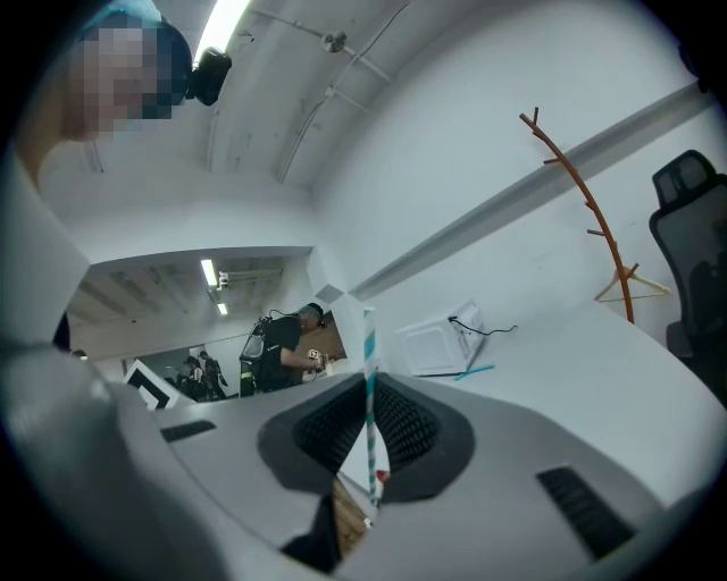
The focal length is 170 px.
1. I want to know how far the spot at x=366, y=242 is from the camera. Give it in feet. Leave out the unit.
5
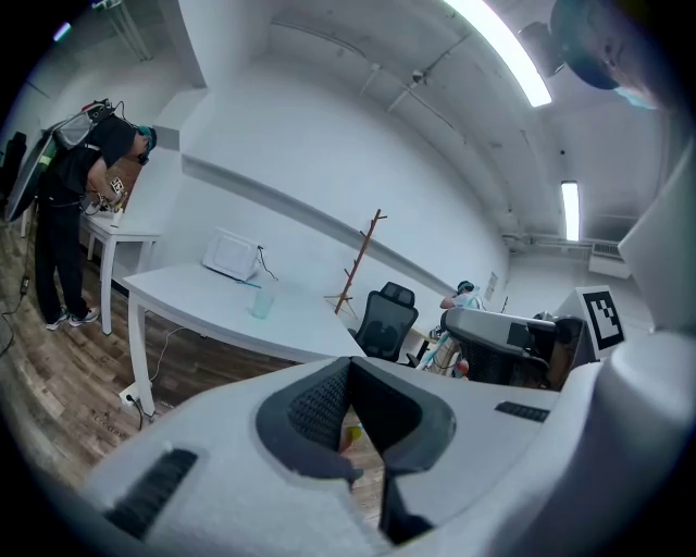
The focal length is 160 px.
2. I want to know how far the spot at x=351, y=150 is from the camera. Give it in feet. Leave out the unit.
5
